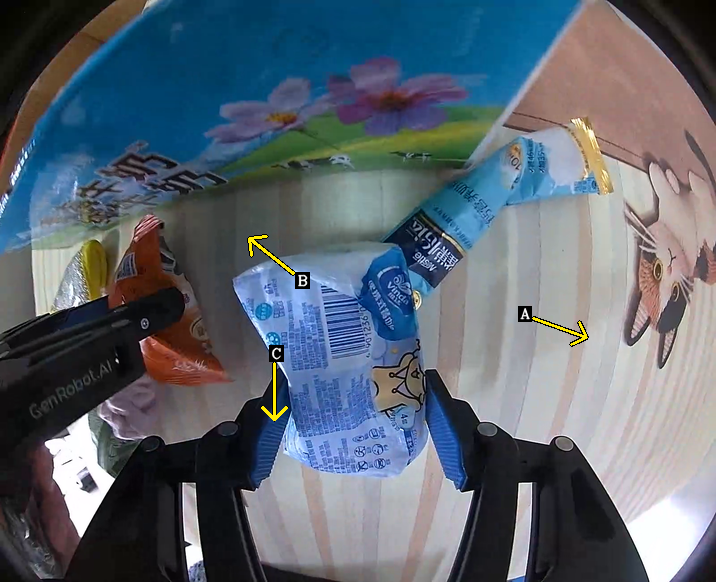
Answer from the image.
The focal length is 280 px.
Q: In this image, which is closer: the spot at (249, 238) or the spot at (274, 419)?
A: The spot at (274, 419)
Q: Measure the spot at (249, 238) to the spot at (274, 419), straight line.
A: 3.9 in
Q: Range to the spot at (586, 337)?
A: 5.0 in
